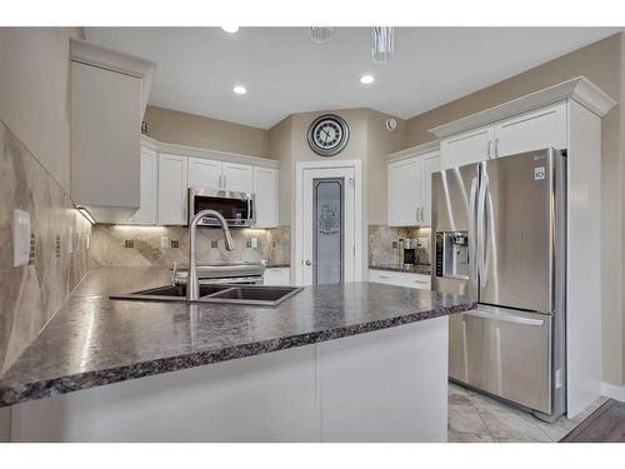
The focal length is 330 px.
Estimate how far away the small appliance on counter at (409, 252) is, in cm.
377.9
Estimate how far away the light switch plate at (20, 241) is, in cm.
64.9
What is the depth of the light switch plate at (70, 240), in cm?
140.5
